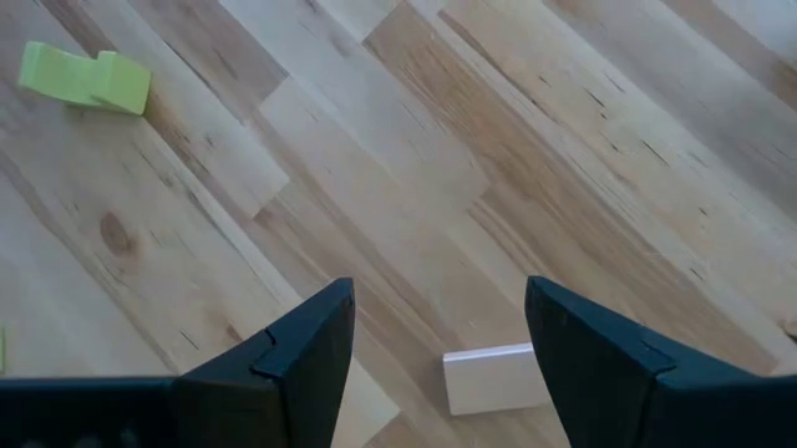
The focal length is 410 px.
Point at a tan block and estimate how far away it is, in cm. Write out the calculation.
Pixel: (492, 377)
Edge pixels: (491, 347), (499, 410)
Size in the image = √((499 − 491)² + (410 − 347)²) = 64 px
Actual size ≈ 3.6 cm
Distance = focal length × actual size ÷ size in the image = 410 × 3.6 ÷ 64 = 23.1 cm
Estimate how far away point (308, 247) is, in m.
0.243
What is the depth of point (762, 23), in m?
0.220
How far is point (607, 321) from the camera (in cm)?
7.7
